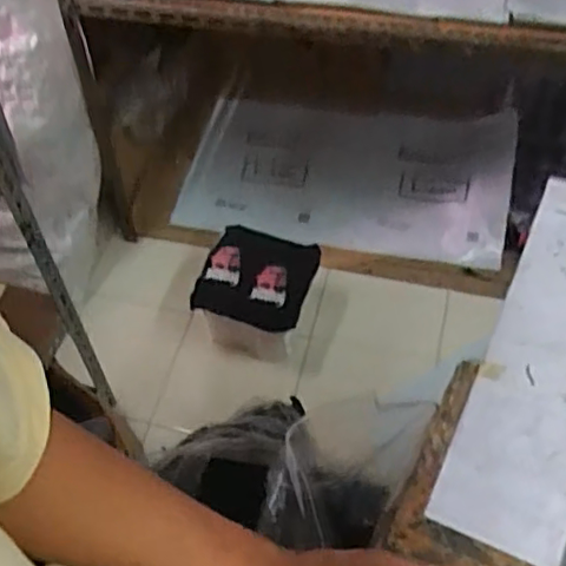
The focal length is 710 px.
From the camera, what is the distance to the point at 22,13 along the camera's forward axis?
1.35 m

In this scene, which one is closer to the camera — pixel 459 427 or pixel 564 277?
pixel 459 427

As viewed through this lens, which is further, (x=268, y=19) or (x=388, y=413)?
(x=268, y=19)

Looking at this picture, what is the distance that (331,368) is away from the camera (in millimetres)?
1707

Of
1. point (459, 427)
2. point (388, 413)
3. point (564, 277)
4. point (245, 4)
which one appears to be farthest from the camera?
point (245, 4)

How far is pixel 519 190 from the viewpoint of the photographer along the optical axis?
1959 mm

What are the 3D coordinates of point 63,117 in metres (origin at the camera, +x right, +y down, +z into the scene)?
(-0.464, -0.349, 1.490)

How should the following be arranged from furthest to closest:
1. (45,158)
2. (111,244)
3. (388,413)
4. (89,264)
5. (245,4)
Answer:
(111,244) → (89,264) → (45,158) → (245,4) → (388,413)

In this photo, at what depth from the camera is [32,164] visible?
5.164ft

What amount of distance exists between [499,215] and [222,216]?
2.423 ft

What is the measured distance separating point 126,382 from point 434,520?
4.324ft

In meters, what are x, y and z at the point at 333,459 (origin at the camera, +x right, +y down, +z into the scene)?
(0.063, 0.222, 0.903)

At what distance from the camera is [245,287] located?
5.381ft

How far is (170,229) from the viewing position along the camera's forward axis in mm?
1934

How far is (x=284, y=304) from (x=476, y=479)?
964 millimetres

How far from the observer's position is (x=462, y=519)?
0.66m

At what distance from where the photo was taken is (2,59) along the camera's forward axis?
143.4cm

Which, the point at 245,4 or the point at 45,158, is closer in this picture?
the point at 245,4

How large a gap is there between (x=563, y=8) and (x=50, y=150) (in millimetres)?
1116

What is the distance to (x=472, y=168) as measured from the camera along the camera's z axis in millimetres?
1976

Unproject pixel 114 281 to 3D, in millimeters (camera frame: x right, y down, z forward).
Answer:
(-463, -5, 1951)

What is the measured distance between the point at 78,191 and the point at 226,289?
0.41 meters

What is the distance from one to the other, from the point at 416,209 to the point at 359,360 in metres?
0.50
